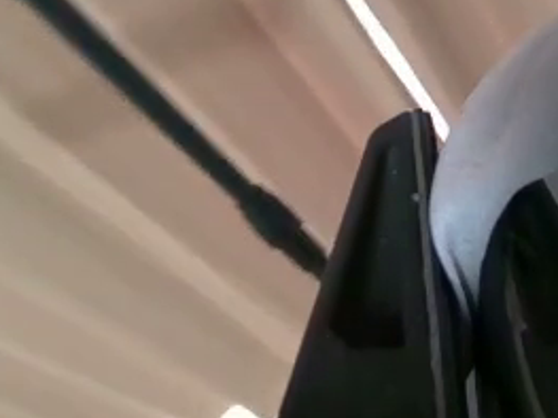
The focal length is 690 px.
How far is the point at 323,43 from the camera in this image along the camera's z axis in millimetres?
673

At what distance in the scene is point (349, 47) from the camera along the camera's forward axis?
0.681 metres

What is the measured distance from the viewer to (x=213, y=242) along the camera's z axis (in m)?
0.911

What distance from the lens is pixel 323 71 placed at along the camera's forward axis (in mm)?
702

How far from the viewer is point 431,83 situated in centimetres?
73.5

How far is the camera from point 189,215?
862 mm

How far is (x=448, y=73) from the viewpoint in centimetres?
71.8
